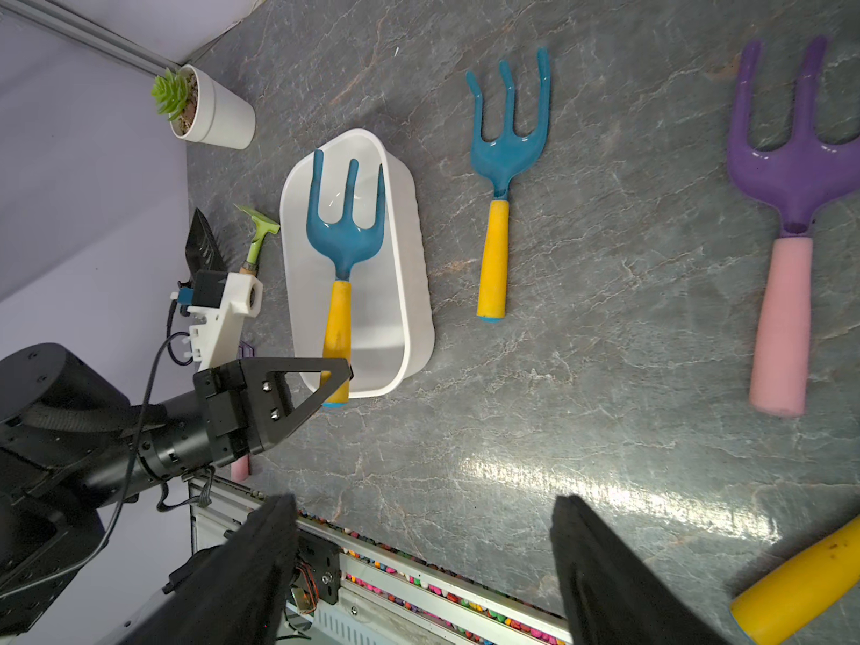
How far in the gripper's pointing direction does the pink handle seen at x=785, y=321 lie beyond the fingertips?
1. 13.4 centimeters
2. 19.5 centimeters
1
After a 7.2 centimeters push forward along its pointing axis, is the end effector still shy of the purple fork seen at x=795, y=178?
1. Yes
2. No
1
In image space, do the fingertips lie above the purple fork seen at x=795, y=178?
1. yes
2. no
2
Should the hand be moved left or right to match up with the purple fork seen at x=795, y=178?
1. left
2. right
2
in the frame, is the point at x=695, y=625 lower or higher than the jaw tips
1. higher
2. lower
2
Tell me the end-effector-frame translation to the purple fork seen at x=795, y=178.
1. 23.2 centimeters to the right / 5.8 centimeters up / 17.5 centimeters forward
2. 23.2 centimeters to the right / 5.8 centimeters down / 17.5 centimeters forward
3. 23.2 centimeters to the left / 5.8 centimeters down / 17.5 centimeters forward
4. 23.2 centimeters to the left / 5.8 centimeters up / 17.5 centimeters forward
1
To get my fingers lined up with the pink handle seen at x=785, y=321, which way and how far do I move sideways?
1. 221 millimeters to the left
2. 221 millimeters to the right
2
